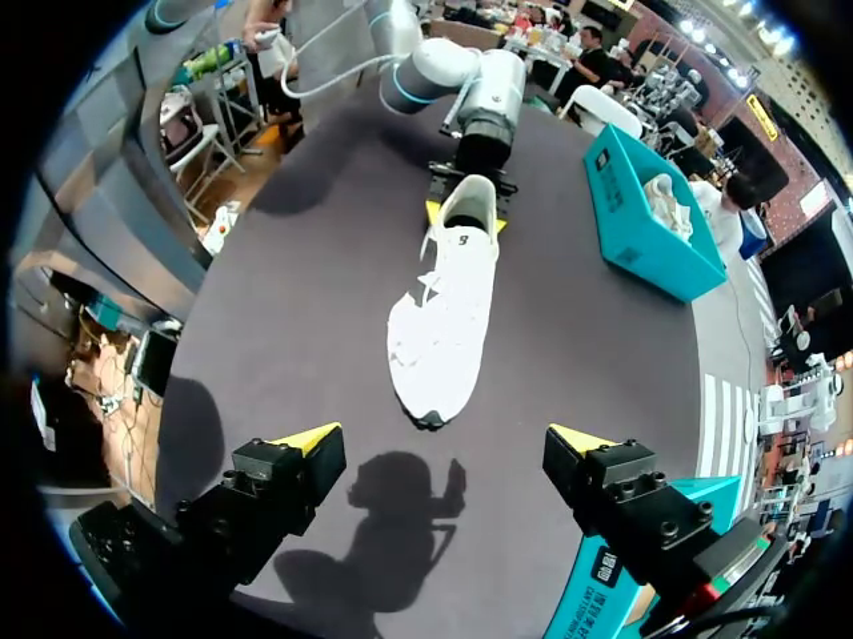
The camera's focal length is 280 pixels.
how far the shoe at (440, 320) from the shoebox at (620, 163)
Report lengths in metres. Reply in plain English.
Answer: Measured in 3D, the distance from the shoe at (440, 320) to the shoebox at (620, 163) is 0.514 m.
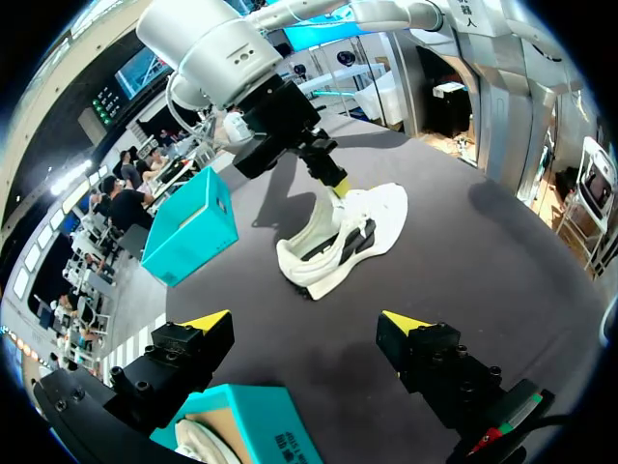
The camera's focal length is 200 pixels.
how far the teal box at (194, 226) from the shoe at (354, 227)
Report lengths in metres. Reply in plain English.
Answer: Measured in 3D, the distance from the teal box at (194, 226) to the shoe at (354, 227) is 0.399 m.
